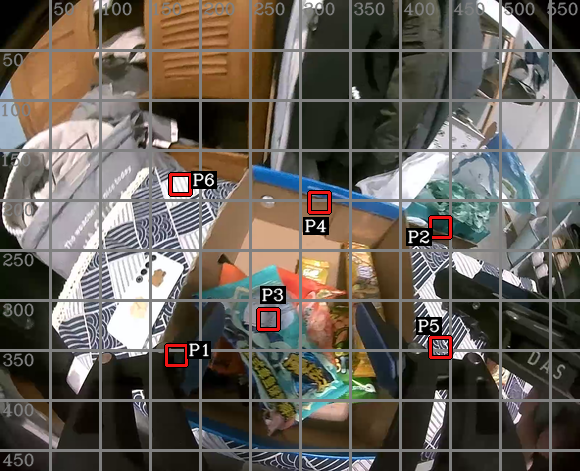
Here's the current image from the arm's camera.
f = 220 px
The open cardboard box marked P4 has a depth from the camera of 313 mm.
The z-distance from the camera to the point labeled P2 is 495 mm.
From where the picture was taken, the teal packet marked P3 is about 199 mm away.
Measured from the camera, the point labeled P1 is 70 mm away.
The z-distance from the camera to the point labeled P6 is 405 mm.
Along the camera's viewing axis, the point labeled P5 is 281 mm out.
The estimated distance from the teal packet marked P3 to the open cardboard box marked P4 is 184 mm.
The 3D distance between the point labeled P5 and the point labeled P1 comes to 388 mm.
